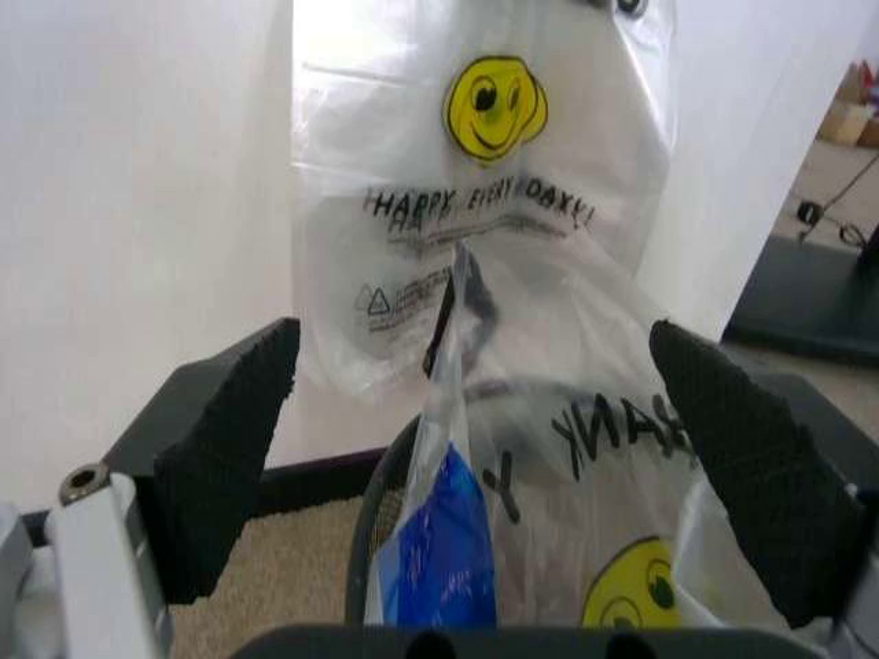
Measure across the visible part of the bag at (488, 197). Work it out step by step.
Physical size ≈ 28.1 cm
Edges: (298, 197), (657, 197)
Apparent size = 657 - 298 = 359 px
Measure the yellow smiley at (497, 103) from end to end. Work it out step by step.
Physical size ≈ 7.5 cm
Edges: (452, 134), (534, 79)
Apparent size = √((534 - 452)² + (134 - 79)²) = 99 px
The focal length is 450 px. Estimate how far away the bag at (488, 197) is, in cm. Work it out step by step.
Depth = focal length × physical size / apparent size = 450 × 28.1 / 359 = 35.2 cm
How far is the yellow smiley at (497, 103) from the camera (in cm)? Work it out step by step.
Depth = focal length × physical size / apparent size = 450 × 7.5 / 99 = 34.1 cm
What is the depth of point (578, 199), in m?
0.384
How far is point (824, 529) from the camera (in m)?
0.076
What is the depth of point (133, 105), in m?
0.283
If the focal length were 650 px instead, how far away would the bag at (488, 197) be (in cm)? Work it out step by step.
Depth = focal length × physical size / apparent size = 650 × 28.1 / 359 = 50.9 cm
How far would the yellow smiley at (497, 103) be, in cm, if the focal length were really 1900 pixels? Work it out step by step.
Depth = focal length × physical size / apparent size = 1900 × 7.5 / 99 = 143.9 cm
